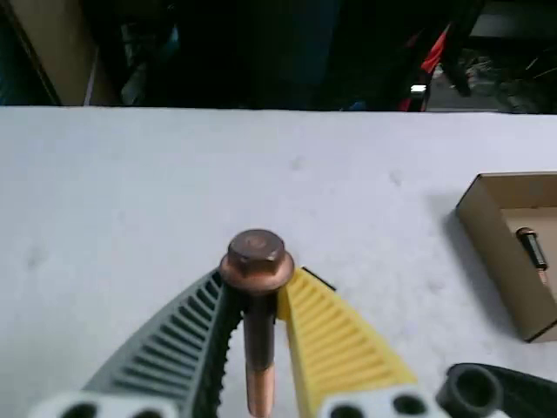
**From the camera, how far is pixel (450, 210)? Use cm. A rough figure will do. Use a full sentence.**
Pixel (450, 210) has a depth from the camera of 39 centimeters.

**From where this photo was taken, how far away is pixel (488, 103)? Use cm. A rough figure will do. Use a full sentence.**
In this image, the depth of pixel (488, 103) is roughly 151 centimeters.

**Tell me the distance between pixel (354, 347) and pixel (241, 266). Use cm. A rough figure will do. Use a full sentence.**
The estimated distance from pixel (241, 266) to pixel (354, 347) is 4 centimeters.

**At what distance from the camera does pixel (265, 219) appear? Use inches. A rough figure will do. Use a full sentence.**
Pixel (265, 219) has a depth from the camera of 14 inches.

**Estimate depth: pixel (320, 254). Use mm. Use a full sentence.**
The camera is separated from pixel (320, 254) by 340 millimeters.

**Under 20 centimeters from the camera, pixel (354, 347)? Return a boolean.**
true

